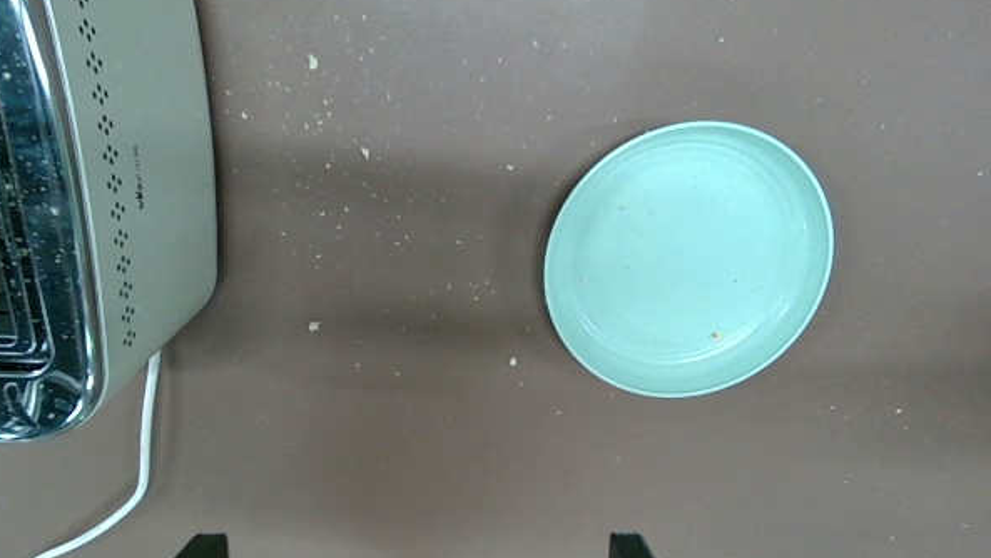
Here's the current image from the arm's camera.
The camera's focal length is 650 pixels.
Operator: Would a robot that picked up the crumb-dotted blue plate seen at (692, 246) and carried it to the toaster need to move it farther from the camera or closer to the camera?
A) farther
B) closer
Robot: B
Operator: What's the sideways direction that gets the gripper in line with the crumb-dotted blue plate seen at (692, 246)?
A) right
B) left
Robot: A
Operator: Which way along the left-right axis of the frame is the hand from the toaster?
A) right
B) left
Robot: A
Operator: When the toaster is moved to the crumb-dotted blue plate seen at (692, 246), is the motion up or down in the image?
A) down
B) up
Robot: A
